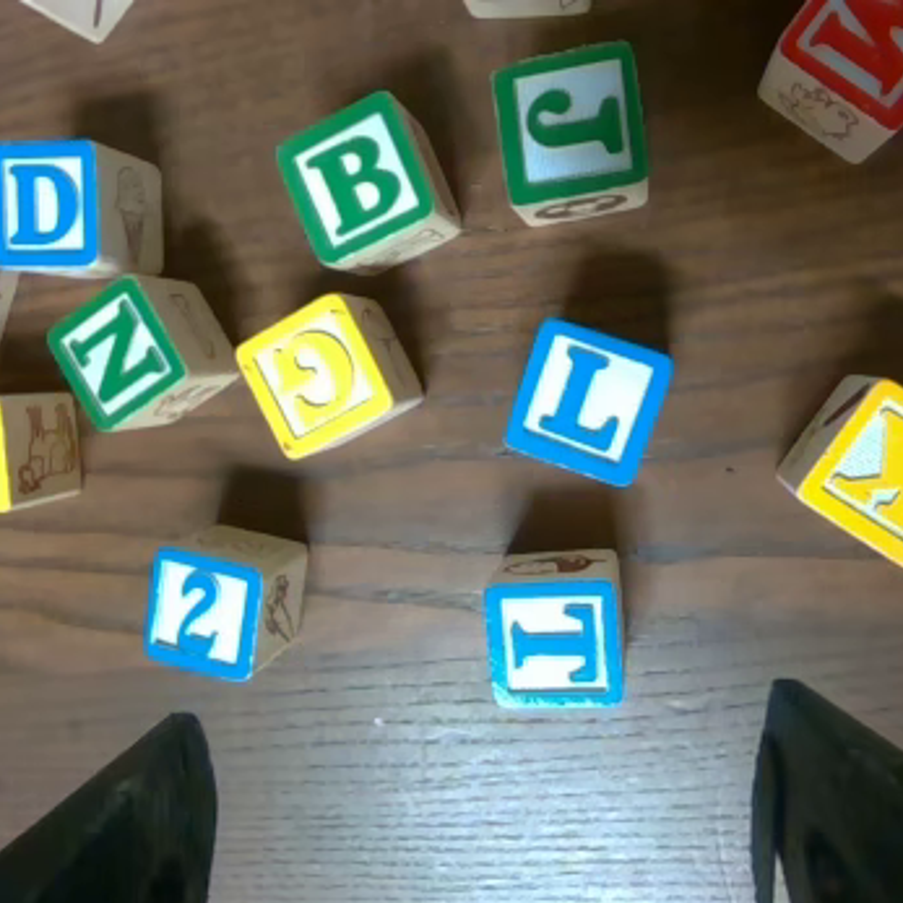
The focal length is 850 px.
Jaw opening for the blue-lettered cube located at 594,378?
[A] 1.6 inches [B] 1.2 inches
B

What's the actual width across the yellow cube located at 323,363?
[A] 1.4 inches [B] 3.0 inches
A

Quick one: depth of the blue-lettered cube located at 594,378?
[A] 3.5 inches [B] 7.2 inches
B

